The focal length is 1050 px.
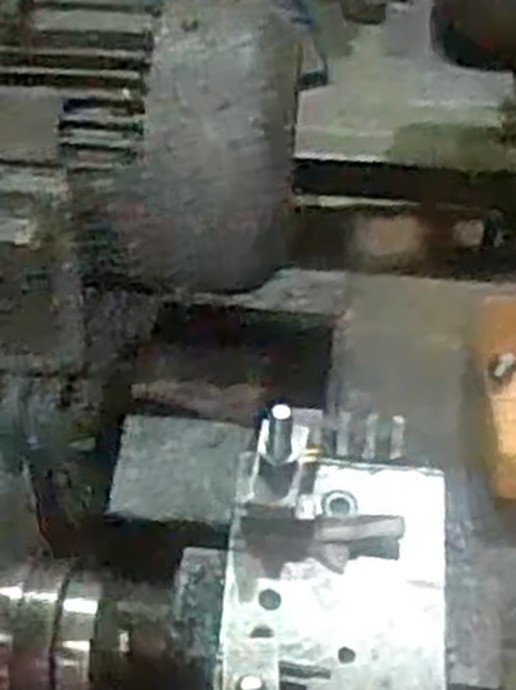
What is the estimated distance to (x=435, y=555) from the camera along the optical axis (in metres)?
0.550

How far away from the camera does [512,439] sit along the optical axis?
2.707 feet

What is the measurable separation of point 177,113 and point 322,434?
21.6cm

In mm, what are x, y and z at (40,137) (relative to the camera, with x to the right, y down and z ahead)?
(-138, -131, 674)

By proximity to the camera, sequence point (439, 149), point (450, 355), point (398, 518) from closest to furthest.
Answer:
point (398, 518) → point (450, 355) → point (439, 149)

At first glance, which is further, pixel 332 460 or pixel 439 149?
pixel 439 149

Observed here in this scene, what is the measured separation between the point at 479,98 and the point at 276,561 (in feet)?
2.182

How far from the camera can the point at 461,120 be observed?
1075 millimetres

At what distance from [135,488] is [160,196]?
491 mm

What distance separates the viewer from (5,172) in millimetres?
667

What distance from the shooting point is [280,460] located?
20.88 inches

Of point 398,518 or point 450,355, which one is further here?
point 450,355

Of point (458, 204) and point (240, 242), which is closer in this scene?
point (240, 242)

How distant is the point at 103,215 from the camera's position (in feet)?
2.218

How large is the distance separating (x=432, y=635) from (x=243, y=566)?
101mm

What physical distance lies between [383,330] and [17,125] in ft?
1.162

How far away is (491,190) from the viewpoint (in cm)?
153.2

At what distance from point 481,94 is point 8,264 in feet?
1.874

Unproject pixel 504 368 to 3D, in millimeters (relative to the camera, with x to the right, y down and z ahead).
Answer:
(193, 21, 862)

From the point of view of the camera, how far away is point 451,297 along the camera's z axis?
2.914 feet

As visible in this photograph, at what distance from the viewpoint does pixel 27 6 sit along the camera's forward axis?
0.677 m

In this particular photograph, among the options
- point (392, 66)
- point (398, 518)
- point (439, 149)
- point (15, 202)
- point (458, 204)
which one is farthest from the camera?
point (458, 204)

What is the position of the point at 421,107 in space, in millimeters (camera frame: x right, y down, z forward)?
(155, -225, 1072)
